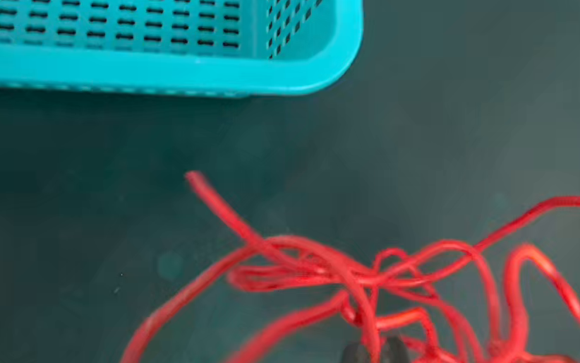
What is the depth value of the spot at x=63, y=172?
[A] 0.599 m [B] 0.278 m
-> [B] 0.278 m
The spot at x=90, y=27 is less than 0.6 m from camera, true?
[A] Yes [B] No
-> [A] Yes
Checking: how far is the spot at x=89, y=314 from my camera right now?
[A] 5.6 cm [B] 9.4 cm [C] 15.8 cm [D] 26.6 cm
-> [D] 26.6 cm
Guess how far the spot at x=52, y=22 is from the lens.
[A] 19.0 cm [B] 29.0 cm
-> [B] 29.0 cm
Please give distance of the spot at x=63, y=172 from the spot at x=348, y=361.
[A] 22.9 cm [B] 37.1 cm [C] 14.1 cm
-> [A] 22.9 cm
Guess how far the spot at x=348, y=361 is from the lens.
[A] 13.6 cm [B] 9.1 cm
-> [B] 9.1 cm
